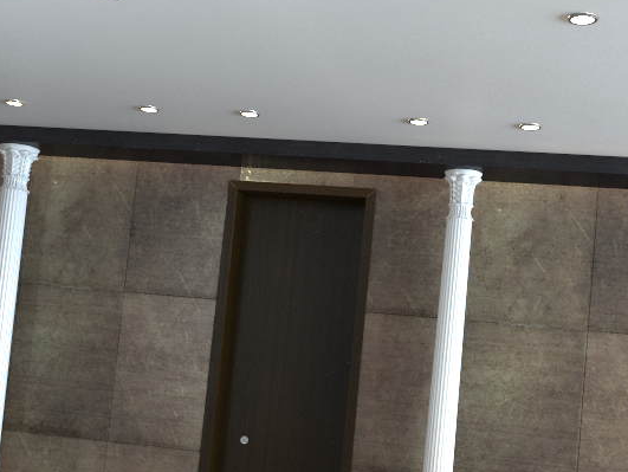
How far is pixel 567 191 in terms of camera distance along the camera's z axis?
6686mm

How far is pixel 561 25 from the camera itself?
429 centimetres

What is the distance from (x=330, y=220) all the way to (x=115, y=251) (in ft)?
4.83

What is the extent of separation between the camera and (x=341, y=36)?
4630 mm

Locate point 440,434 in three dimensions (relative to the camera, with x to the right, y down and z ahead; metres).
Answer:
(0.75, 1.19, 6.25)

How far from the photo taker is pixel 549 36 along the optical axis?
442cm

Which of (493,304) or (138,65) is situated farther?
(493,304)

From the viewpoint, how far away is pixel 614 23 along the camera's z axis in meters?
4.22

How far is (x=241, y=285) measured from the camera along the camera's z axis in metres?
7.13

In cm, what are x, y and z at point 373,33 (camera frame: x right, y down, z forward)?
(25, -86, 457)

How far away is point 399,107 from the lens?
5.63 meters

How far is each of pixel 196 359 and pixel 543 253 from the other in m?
2.32

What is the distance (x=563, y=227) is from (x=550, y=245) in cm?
14

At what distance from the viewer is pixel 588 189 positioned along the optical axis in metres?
6.67

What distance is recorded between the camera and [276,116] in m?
6.04

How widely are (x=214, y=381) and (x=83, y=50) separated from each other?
2540 millimetres

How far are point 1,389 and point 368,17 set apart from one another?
3.79 m

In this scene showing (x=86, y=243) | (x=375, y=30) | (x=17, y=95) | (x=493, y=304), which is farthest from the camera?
(x=86, y=243)

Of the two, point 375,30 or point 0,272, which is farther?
point 0,272

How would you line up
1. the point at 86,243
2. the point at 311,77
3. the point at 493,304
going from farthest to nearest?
1. the point at 86,243
2. the point at 493,304
3. the point at 311,77

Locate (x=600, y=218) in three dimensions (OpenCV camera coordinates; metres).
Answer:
(1.77, -0.10, 6.63)

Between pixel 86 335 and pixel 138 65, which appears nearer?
pixel 138 65

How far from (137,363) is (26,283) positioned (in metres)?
0.98
